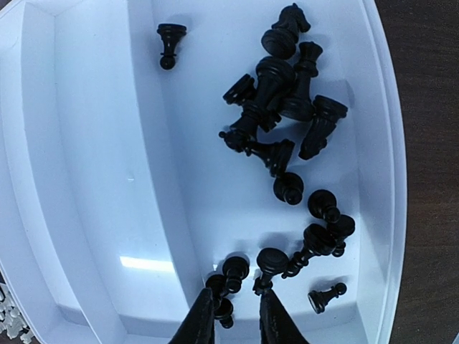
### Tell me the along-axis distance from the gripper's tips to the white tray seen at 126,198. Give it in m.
0.055

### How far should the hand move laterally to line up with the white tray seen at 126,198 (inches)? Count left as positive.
+2.6

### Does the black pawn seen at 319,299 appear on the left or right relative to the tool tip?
right

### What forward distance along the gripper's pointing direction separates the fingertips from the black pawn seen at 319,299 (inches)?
0.9

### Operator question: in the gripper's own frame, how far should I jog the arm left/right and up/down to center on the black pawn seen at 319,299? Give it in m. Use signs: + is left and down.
(-0.050, +0.034)

